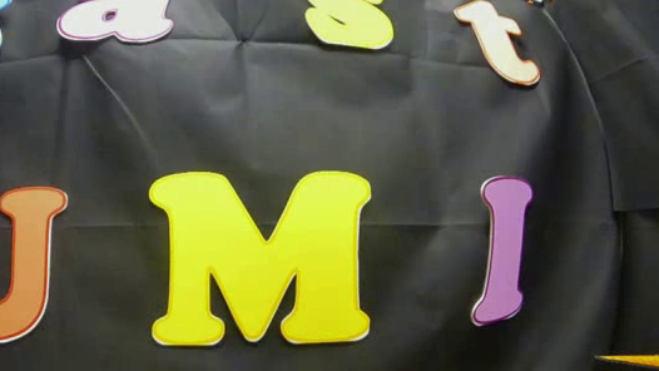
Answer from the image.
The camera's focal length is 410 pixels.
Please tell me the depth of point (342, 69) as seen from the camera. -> It's roughly 70.2 cm from the lens.
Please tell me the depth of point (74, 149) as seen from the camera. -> It's roughly 52.8 cm from the lens.
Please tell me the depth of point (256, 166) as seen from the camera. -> It's roughly 61.1 cm from the lens.
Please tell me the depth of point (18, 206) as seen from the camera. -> It's roughly 47.4 cm from the lens.
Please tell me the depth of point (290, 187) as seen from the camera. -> It's roughly 62.4 cm from the lens.
